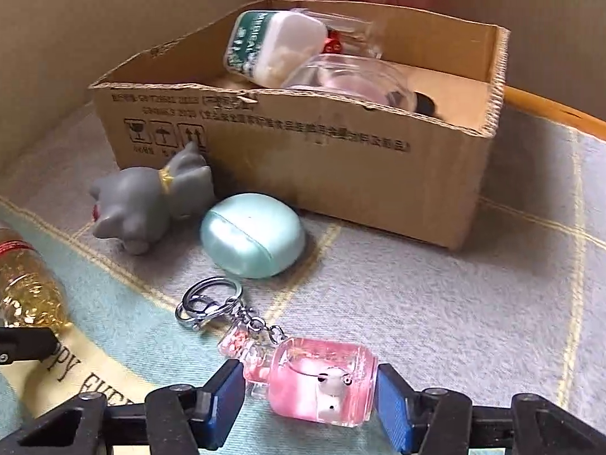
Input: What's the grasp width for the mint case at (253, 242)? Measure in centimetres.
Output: It's about 4.9 centimetres across.
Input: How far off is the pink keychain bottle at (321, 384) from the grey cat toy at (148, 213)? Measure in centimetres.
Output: Just about 14.1 centimetres.
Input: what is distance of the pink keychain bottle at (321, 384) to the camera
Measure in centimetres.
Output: Estimated at 12.9 centimetres.
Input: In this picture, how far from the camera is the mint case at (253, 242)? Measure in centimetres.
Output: It's roughly 21.0 centimetres from the lens.
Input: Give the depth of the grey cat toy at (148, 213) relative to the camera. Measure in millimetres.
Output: Somewhere near 214 millimetres.
